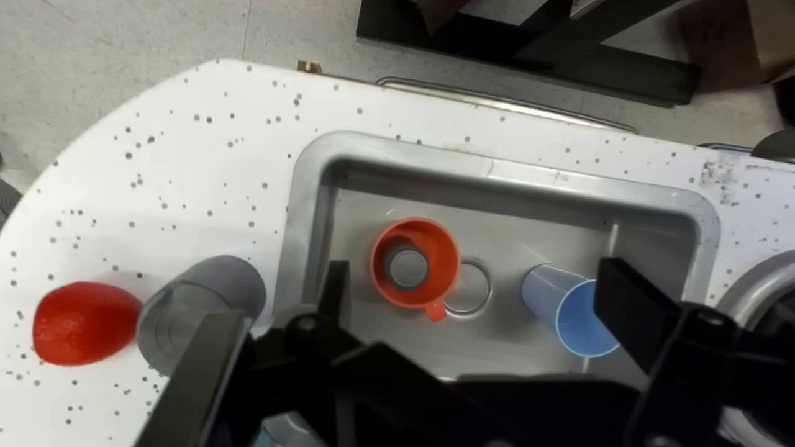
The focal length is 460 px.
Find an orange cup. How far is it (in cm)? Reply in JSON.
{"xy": [442, 279], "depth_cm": 27.9}
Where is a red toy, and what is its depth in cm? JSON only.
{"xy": [87, 322], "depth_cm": 22.4}
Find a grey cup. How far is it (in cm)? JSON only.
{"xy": [227, 288], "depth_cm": 20.9}
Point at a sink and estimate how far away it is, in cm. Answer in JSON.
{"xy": [546, 180], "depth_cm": 26.0}
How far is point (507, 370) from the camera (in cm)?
34.0
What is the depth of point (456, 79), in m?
0.786
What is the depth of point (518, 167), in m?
0.256
